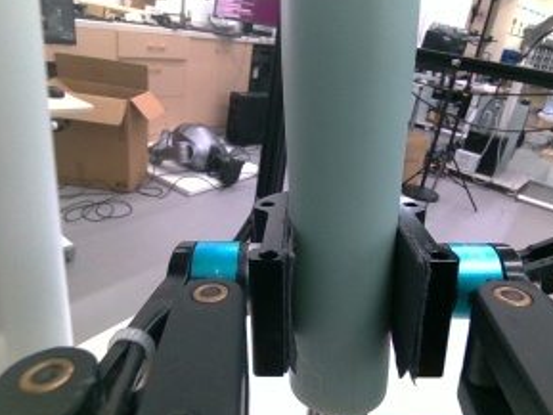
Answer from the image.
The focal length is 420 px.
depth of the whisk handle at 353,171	0.08 m
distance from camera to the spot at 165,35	2.90 m
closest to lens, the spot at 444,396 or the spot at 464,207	the spot at 444,396
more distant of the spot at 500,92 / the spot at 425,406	the spot at 500,92
